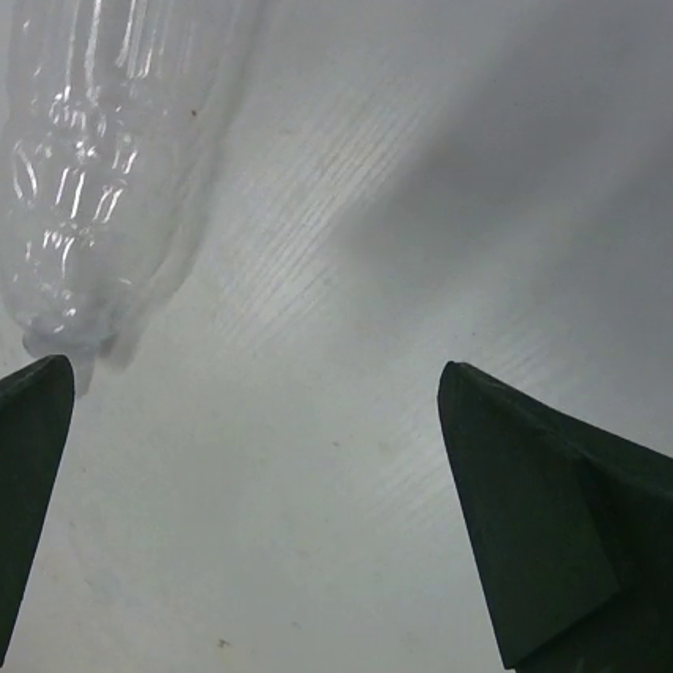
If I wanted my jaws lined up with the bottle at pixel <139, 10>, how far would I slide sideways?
4.8 cm left to line up with the bottle at pixel <139, 10>.

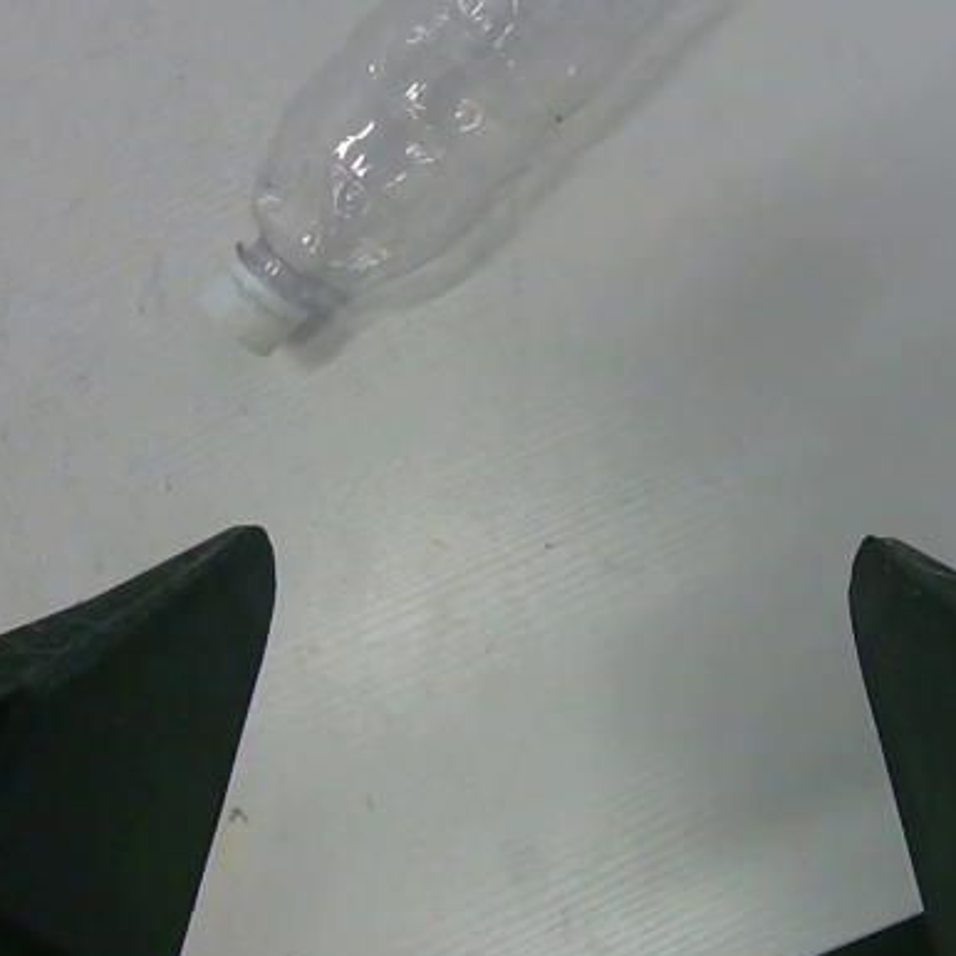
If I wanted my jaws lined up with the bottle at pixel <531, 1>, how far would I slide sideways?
1.3 cm left to line up with the bottle at pixel <531, 1>.

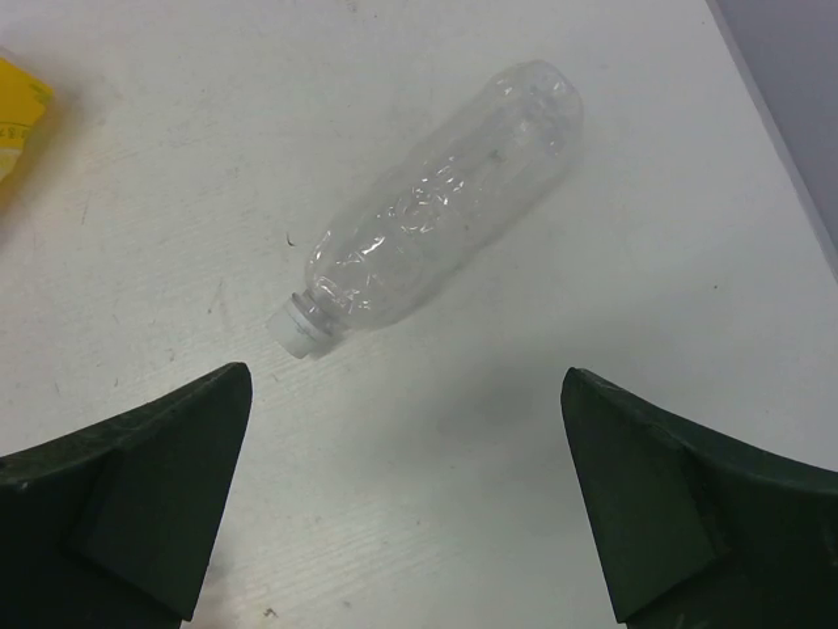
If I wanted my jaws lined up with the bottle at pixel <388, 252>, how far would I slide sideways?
1.2 cm left to line up with the bottle at pixel <388, 252>.

